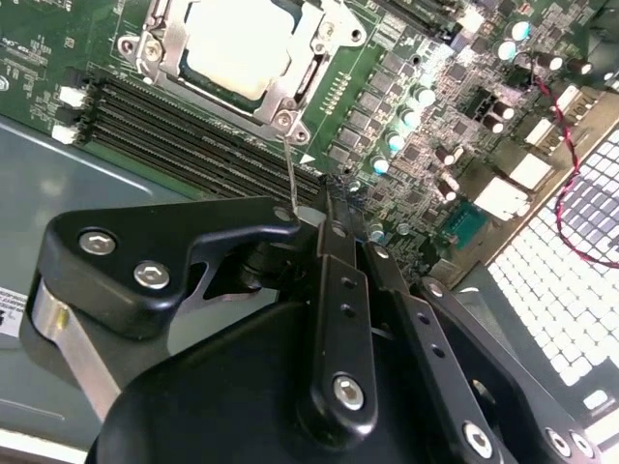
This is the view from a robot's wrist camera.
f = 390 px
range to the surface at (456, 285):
220 millimetres
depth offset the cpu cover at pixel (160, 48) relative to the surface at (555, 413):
93 millimetres
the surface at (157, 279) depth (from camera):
71 millimetres
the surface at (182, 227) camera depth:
88 millimetres
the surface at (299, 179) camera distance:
215 millimetres
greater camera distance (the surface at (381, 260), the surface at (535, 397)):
the surface at (381, 260)
